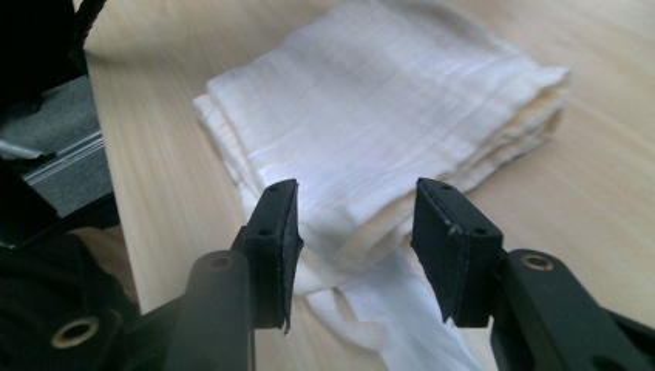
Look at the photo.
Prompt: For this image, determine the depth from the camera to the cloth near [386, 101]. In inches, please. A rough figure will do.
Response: 6 inches

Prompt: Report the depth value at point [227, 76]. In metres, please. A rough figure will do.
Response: 0.20 metres

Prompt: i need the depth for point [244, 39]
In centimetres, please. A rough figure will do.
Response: 25 centimetres

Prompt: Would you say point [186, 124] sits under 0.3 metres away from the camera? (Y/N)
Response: Y

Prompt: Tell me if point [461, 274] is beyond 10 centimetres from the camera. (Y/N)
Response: N

